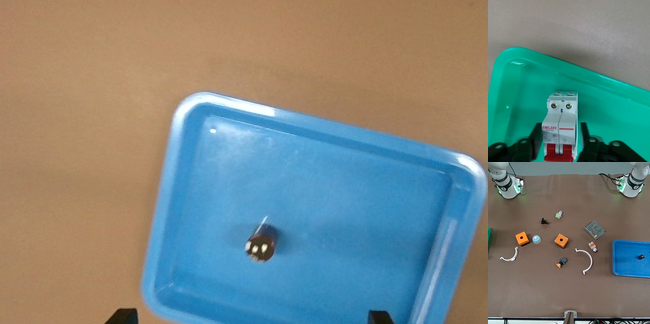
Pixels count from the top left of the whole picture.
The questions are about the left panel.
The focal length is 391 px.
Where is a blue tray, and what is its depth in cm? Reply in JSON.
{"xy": [355, 242], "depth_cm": 44.1}
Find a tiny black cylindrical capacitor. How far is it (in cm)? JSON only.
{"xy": [261, 244], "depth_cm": 40.2}
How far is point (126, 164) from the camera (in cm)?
45.3
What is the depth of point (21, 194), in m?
0.471
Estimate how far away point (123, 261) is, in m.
0.472
